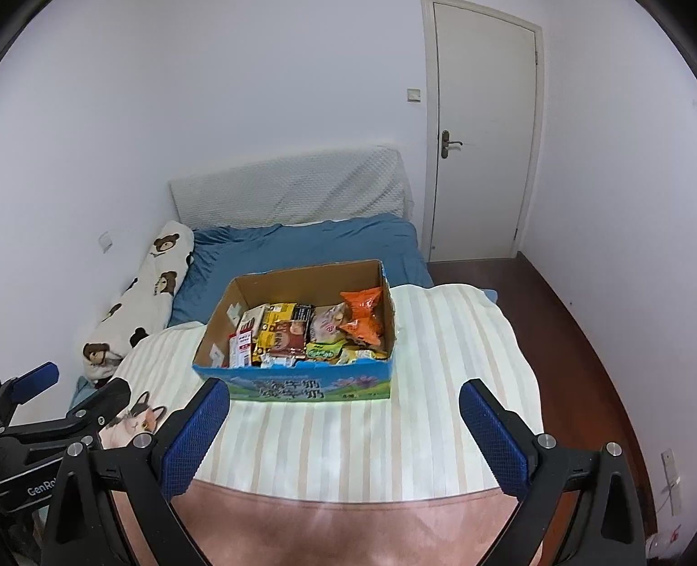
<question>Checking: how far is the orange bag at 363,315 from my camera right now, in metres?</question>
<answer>I'd say 0.522 metres.</answer>
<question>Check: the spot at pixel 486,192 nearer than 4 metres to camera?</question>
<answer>Yes</answer>
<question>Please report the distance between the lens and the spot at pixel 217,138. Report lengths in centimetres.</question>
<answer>Maybe 141.6 centimetres.</answer>
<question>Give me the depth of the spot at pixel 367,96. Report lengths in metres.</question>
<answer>About 1.342 metres.</answer>
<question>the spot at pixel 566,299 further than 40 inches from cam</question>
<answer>Yes</answer>
